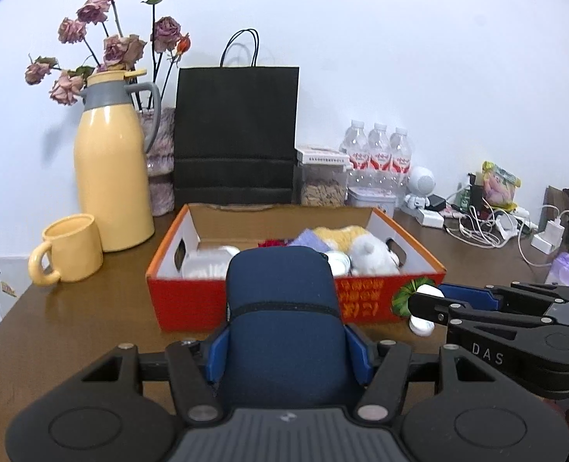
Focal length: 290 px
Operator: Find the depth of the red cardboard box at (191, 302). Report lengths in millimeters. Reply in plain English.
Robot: I'd estimate 264 mm.
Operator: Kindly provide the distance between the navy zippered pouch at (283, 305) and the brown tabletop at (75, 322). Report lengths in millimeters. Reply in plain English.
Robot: Best guess: 300 mm.
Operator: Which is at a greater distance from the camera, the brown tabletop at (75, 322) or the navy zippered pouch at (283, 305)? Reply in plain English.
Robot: The brown tabletop is more distant.
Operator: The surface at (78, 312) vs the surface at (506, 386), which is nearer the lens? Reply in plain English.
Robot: The surface at (506, 386) is nearer the lens.
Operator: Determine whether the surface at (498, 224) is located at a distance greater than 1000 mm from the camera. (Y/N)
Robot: N
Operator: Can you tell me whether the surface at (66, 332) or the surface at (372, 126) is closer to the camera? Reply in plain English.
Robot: Should be the surface at (66, 332).
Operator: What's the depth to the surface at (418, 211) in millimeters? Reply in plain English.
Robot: Roughly 676 mm from the viewpoint.
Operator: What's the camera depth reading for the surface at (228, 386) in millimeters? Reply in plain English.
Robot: Depth: 109 mm.
